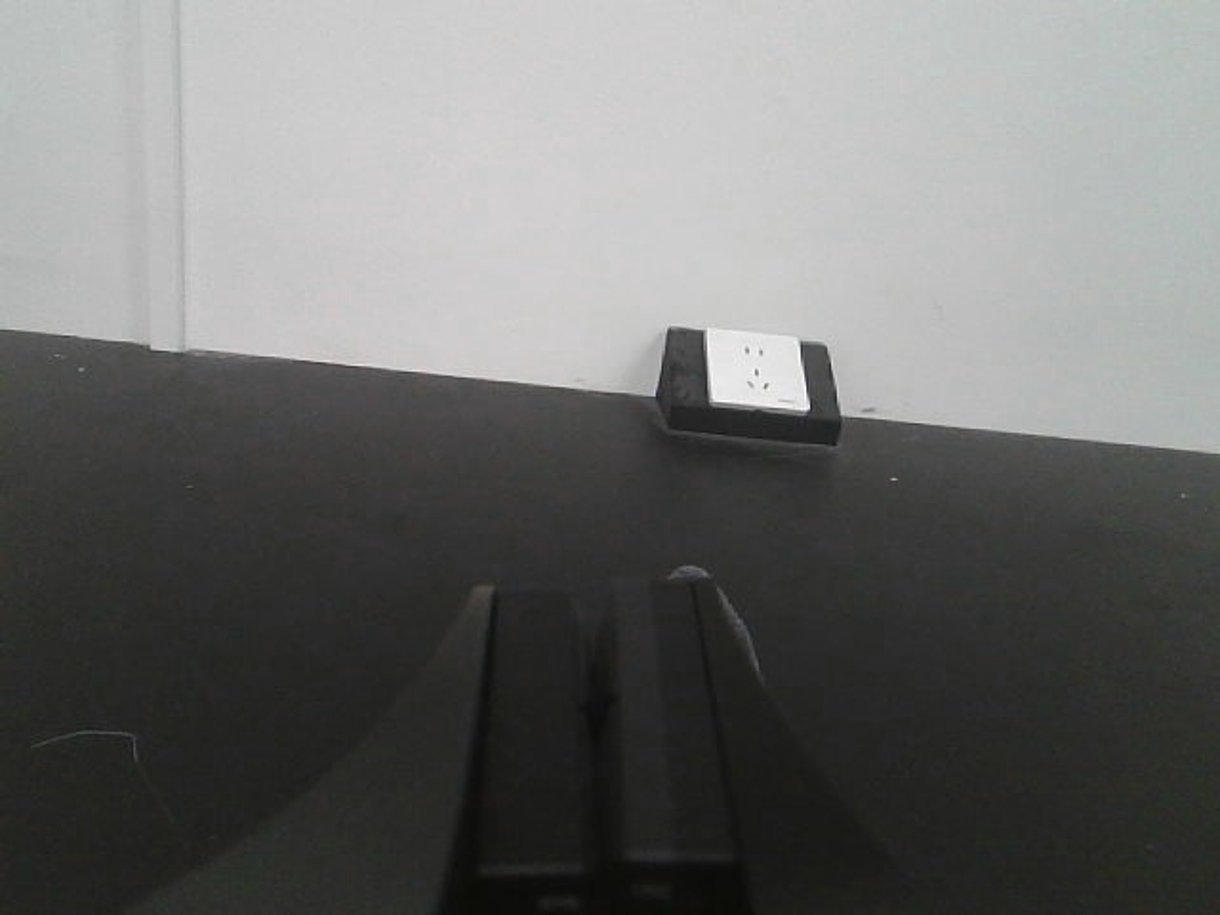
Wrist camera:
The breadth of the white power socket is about 8.4 cm.
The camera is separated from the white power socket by 80.3 cm.
